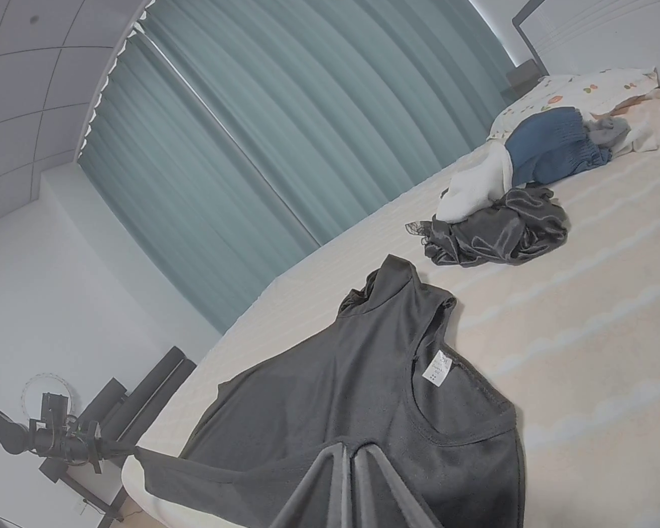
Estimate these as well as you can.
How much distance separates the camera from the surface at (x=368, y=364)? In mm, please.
312 millimetres.
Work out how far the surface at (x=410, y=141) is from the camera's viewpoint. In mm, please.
1513 millimetres.
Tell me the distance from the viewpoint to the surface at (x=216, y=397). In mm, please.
563 millimetres.
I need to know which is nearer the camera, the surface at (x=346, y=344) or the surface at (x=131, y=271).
The surface at (x=346, y=344).
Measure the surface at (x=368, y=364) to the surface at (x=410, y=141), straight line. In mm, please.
1550 millimetres.
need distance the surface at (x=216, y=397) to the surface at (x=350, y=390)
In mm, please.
447 millimetres.
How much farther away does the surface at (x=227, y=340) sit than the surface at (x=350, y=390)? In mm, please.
831 millimetres.
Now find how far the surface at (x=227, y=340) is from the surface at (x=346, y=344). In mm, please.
915 millimetres.
